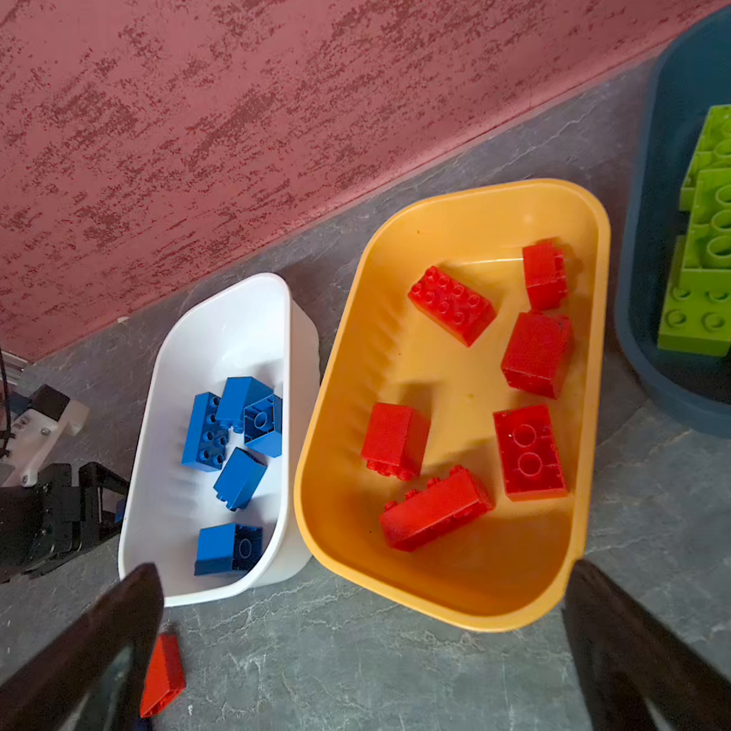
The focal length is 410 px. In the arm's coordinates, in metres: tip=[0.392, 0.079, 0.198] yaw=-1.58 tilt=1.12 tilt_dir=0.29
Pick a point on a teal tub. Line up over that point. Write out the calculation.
Teal tub: at (728, 50)
Spot straight below the gripper: (492, 608)
Offset right in the picture ≈ 0.194 m
Offset up in the picture ≈ 0.275 m
Picture right, in the arm's axes = (cos(yaw), sin(yaw)) = (cos(-1.58), sin(-1.58)) = (-0.009, -1.000)
Picture up, in the arm's axes = (-sin(yaw), cos(yaw)) = (1.000, -0.009)
Move = offset right * picture right + offset up * picture up = 0.194 * (-0.009, -1.000) + 0.275 * (1.000, -0.009) = (0.273, -0.196) m
New position = tip + move = (0.392, 0.079) + (0.273, -0.196) = (0.665, -0.117) m
Length of the move = sqrt(0.273^2 + (-0.196)^2) = 0.336 m
Already lined up (within 0.02 m)? 0.336 >= 0.02, so no
